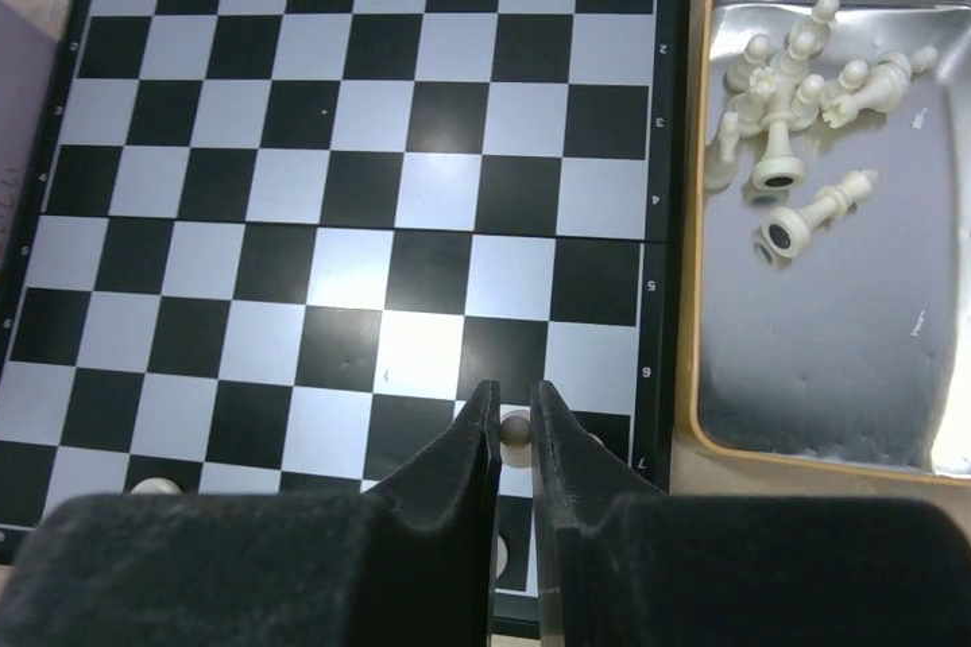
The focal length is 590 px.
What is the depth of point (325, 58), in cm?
24.5
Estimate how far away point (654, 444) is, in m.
0.203
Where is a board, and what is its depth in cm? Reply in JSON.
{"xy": [345, 214], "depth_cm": 23.1}
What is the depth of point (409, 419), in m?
0.214
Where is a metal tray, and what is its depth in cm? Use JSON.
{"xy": [850, 363], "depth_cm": 21.2}
